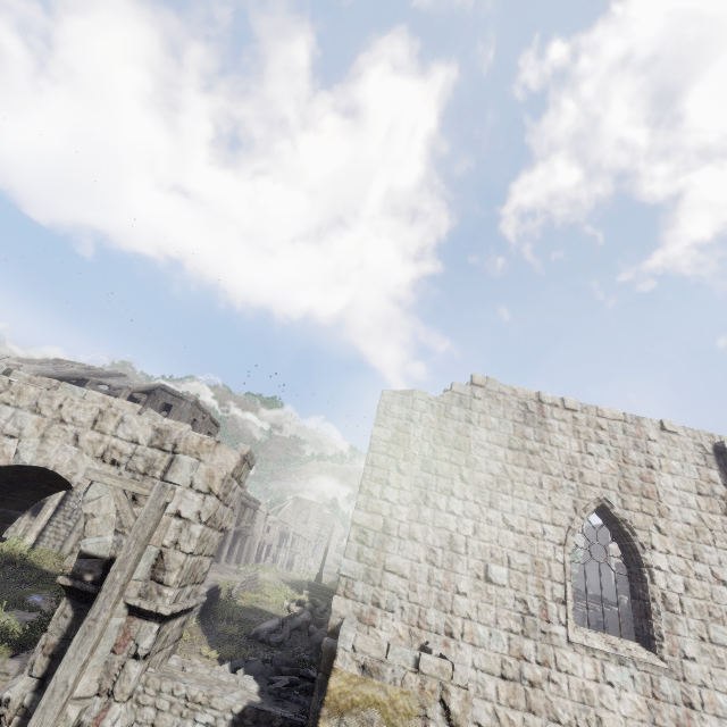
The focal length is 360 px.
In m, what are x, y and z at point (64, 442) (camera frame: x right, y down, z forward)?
(-7.04, 1.86, 8.55)

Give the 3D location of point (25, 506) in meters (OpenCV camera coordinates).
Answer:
(-9.24, 3.90, 9.94)

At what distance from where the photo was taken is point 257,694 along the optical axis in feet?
27.1

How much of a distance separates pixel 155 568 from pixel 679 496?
1287cm

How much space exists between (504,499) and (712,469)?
603 cm

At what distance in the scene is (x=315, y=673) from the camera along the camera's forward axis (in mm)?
9984

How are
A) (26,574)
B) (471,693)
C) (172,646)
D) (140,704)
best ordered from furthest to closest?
(26,574), (172,646), (140,704), (471,693)

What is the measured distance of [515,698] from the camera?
7441 millimetres

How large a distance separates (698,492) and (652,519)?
165 centimetres

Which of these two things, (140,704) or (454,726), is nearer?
(454,726)

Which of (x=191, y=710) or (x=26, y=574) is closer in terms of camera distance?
(x=191, y=710)

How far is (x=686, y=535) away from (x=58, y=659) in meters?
14.0

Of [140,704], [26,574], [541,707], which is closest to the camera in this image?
[140,704]

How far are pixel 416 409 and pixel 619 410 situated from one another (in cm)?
611

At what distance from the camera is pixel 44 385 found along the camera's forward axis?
9164mm

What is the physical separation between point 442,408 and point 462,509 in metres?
2.73

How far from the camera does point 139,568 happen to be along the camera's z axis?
7.41 m

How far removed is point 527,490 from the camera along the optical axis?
9.51m

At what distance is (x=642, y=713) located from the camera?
7.39 meters

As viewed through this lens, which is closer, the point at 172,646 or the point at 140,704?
the point at 140,704

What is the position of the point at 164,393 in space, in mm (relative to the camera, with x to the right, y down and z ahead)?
(-11714, 1769, 21359)

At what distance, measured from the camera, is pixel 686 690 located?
25.0 feet

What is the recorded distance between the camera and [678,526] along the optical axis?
920 centimetres
